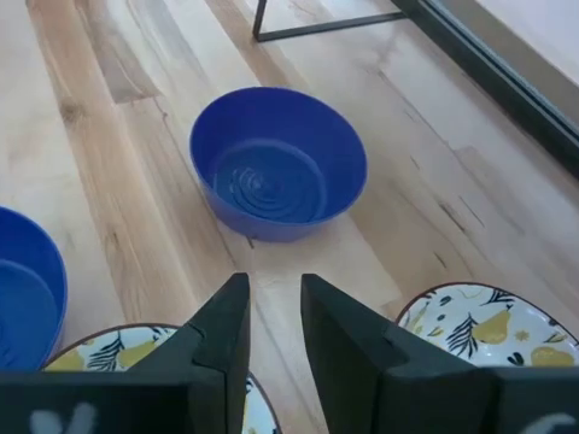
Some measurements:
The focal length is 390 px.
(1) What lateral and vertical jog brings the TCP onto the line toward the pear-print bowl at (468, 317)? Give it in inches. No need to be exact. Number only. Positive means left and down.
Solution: [-5, 3]
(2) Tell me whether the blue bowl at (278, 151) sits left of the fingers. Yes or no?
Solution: no
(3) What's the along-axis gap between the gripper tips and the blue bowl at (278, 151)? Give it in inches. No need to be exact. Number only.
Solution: 8
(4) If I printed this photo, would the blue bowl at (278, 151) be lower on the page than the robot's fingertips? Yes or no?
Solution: no
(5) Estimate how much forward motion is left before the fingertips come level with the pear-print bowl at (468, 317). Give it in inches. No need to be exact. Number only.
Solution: 4
